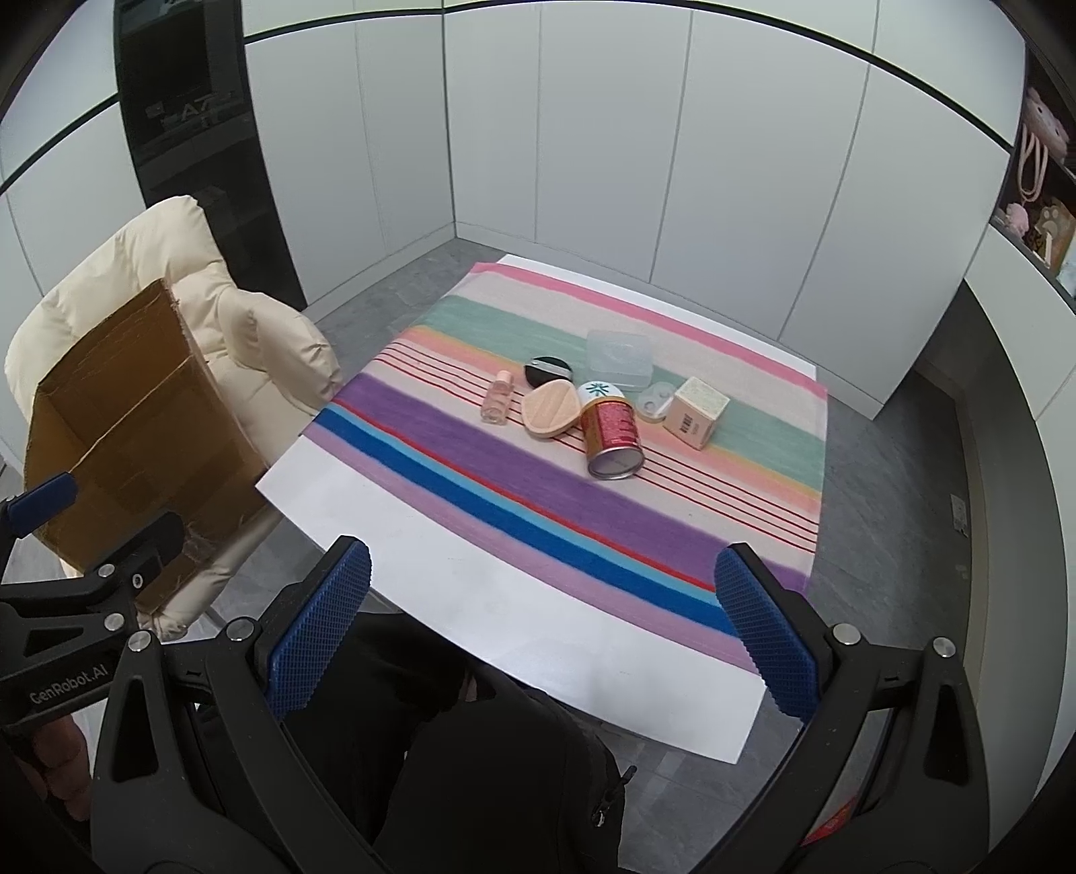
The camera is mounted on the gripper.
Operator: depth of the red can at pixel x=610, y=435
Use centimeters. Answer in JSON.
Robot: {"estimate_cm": 37.3}
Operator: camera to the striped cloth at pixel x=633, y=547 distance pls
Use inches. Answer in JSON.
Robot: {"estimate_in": 14.1}
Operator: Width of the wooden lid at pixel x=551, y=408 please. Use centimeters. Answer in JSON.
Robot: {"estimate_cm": 6.3}
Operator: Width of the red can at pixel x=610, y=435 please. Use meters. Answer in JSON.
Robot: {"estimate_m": 0.050}
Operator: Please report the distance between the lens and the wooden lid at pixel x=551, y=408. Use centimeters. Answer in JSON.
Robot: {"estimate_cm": 43.1}
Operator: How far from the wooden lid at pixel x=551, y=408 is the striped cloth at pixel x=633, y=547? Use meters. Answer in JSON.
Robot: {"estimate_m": 0.165}
